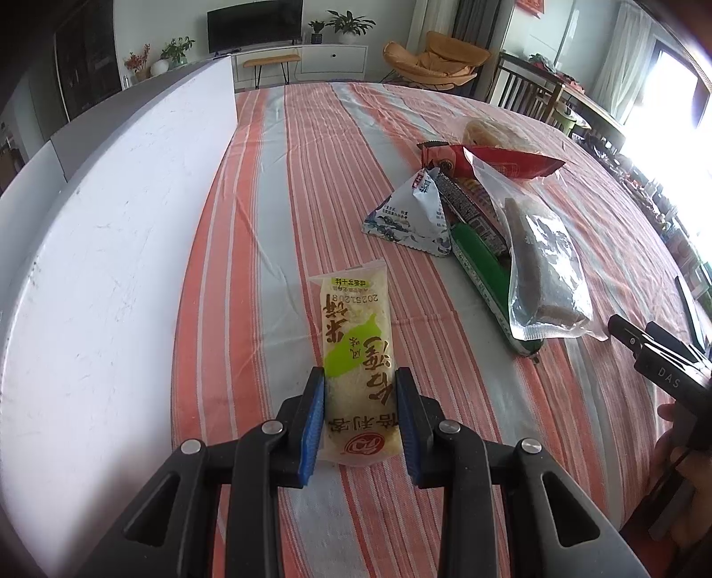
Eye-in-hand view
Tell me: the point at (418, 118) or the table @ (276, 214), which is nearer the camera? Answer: The table @ (276, 214)
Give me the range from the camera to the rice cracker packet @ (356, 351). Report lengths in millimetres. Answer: Around 115 millimeters
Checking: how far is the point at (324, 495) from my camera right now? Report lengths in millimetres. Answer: Around 101 millimeters
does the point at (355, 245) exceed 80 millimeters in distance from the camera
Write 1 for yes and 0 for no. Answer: 1
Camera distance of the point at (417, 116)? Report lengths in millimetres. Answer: Around 323 millimeters
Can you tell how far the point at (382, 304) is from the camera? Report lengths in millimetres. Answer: Around 126 millimeters
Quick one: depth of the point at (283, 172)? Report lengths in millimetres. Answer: Around 213 millimeters
